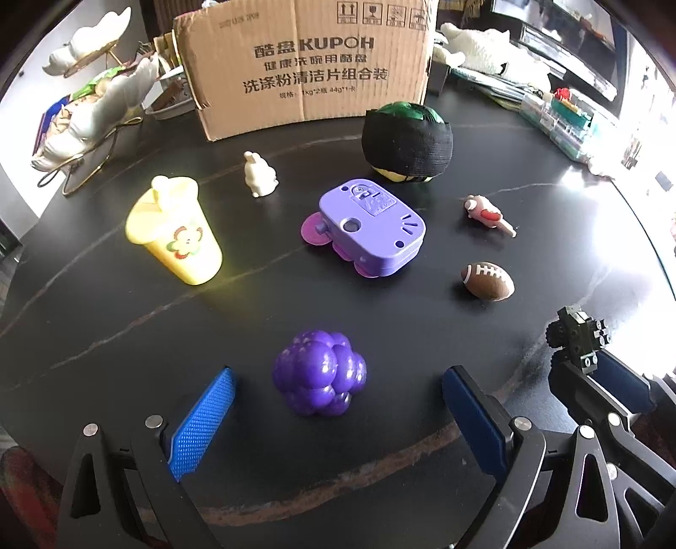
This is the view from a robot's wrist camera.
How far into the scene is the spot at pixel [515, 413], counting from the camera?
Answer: Close to 0.104 m.
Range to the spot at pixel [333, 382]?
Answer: The depth is 0.096 m.
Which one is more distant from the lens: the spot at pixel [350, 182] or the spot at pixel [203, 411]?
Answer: The spot at pixel [350, 182] is the more distant one.
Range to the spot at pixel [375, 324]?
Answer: Approximately 0.130 m.
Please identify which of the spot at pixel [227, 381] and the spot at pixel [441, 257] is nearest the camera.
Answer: Looks like the spot at pixel [227, 381].
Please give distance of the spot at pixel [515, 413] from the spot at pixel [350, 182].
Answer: Approximately 0.158 m.
